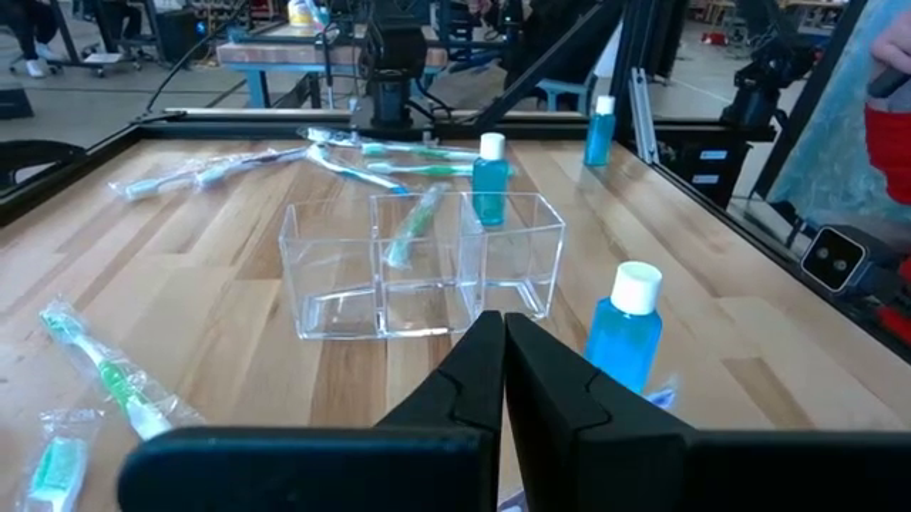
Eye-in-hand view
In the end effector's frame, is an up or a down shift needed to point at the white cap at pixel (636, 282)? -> Down
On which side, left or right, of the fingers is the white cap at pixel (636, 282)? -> right
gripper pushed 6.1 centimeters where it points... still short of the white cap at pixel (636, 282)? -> Yep
